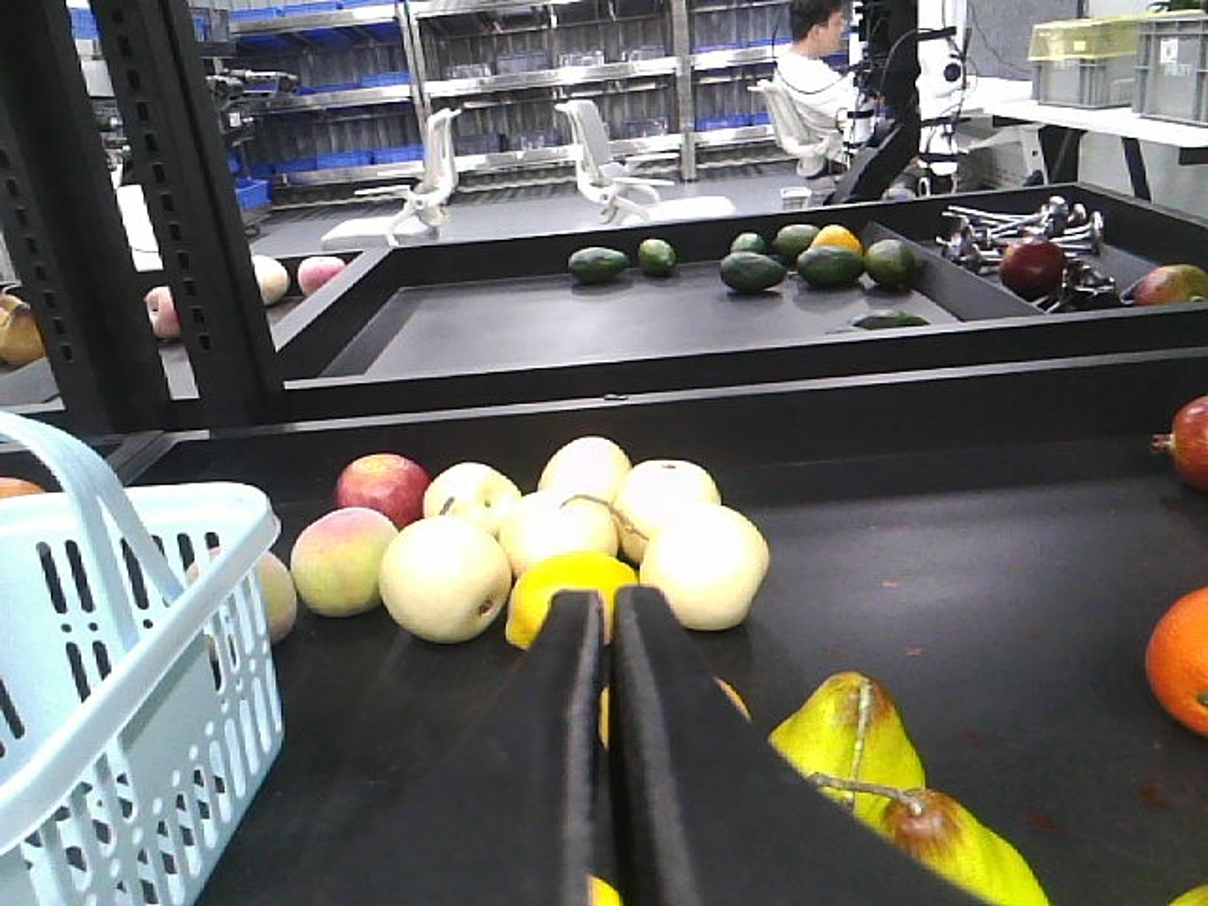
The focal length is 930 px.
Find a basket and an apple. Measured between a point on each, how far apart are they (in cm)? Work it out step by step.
Basket: pixel (140, 706), depth ≈ 38.5 cm
Apple: pixel (446, 574), depth ≈ 59.9 cm
Difference across the image ≈ 9.1 cm
Depth difference = 59.9 - 38.5 = 21.4 cm
Distance = √(difference across the image² + depth difference²) = √(9.1² + 21.4²) = 23.3 cm
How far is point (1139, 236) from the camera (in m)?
1.35
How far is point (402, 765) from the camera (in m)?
0.53
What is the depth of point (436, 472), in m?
0.85
